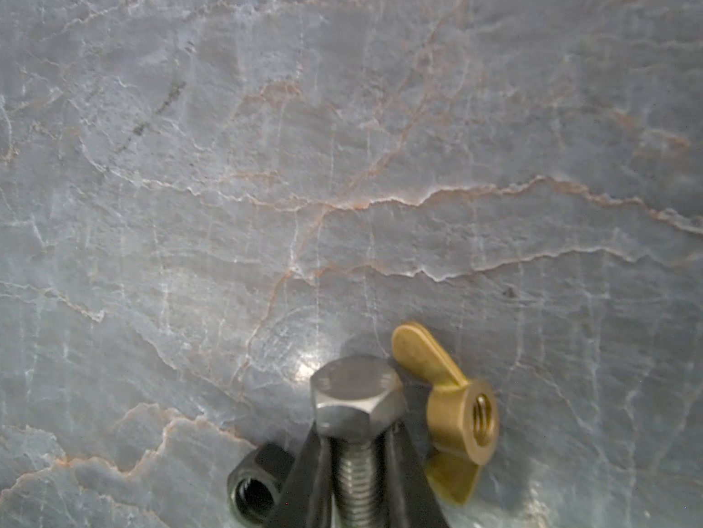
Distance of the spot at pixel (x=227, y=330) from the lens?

11.3 centimetres.

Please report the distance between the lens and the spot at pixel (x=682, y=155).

7.4 centimetres.

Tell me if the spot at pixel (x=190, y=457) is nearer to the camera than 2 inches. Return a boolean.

False

